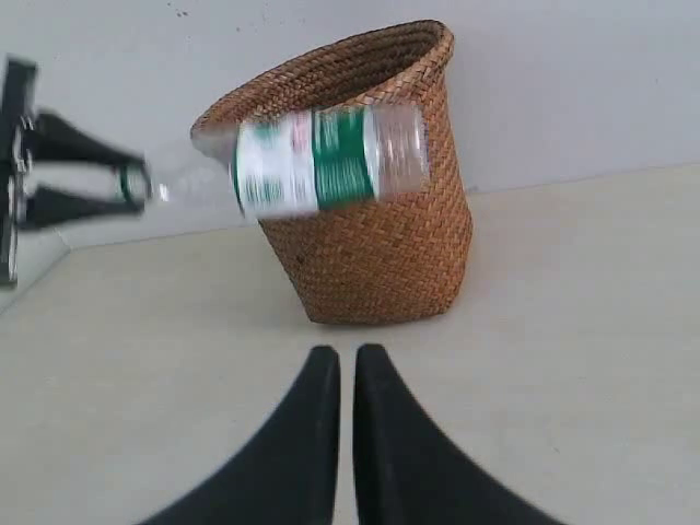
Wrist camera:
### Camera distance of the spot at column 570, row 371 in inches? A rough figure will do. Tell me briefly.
The spot at column 570, row 371 sits about 17 inches away.

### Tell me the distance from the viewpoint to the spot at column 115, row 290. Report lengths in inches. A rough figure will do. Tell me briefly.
It's 35 inches away.

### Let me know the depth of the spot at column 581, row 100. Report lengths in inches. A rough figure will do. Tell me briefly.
It's about 22 inches away.

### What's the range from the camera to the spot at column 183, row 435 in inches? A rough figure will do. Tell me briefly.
I'd estimate 21 inches.

